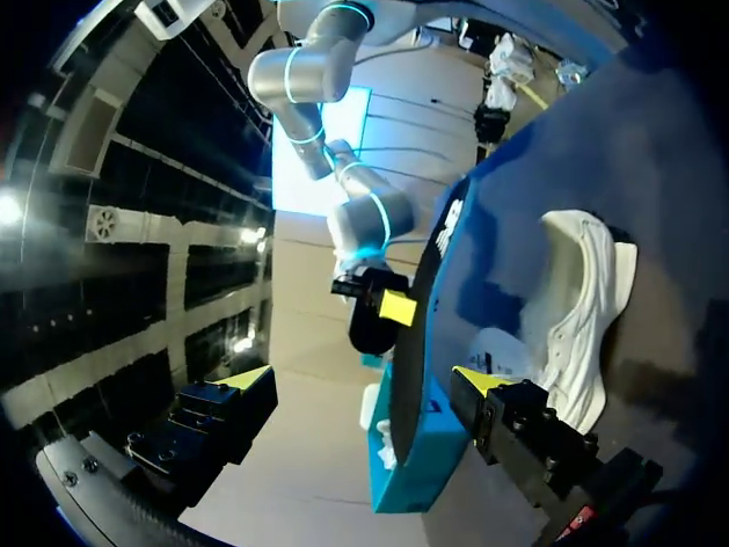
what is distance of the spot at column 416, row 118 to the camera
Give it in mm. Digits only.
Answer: 2022
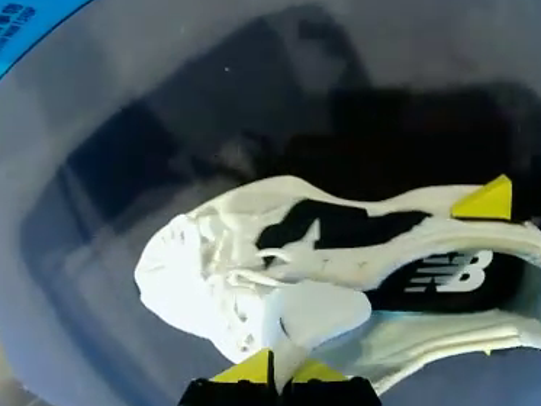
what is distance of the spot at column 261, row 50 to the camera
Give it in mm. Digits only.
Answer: 213
